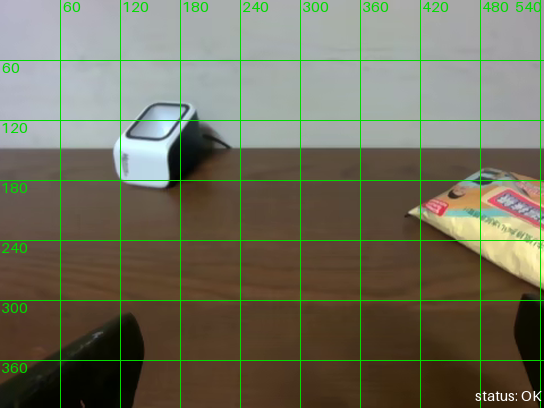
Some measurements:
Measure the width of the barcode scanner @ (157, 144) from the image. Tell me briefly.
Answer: The barcode scanner @ (157, 144): about 5.4 inches.
